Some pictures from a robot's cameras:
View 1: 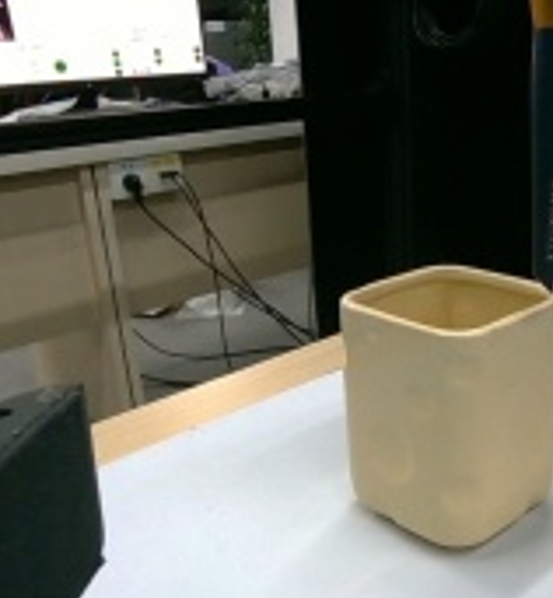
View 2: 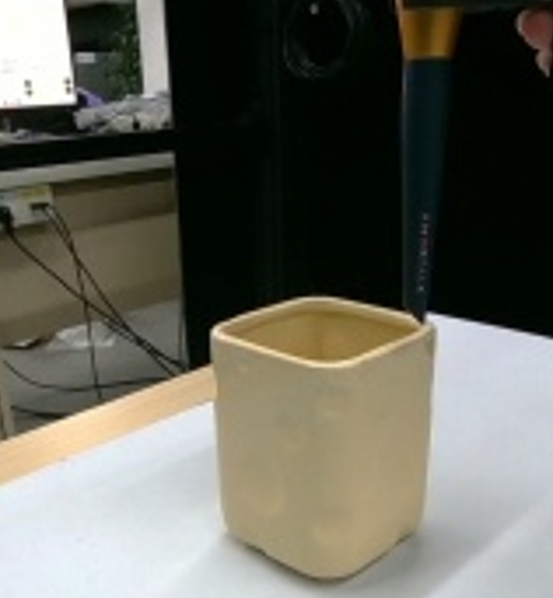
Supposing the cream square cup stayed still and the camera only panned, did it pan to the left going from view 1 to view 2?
no
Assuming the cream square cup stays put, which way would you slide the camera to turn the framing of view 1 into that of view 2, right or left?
right
